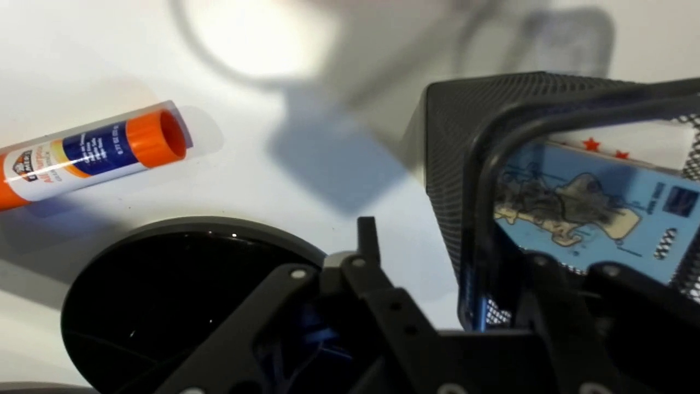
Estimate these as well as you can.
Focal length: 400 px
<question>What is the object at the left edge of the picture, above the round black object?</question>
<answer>A glue stick</answer>
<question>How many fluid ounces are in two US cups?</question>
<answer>There are 16 US fluid ounces in two US cups.</answer>
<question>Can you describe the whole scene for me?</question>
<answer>A dark gripper reaches in from the bottom of the view over a white surface. An orange, white and blue glue stick lies on the left above a round, glossy black object, and a black mesh container on the right has a light blue printed item in or behind it. Soft shadows fall across the surface.</answer>
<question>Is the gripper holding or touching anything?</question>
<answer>It doesn't clearly seem to be holding anything, though its dark parts overlap the black objects in view, so touching is hard to rule out.</answer>
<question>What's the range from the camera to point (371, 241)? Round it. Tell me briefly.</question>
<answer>Roughly 14 cm from the viewpoint.</answer>
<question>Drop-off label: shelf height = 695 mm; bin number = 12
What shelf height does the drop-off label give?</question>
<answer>695 mm</answer>
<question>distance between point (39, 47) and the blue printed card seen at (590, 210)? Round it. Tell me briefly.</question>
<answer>About 26 cm apart.</answer>
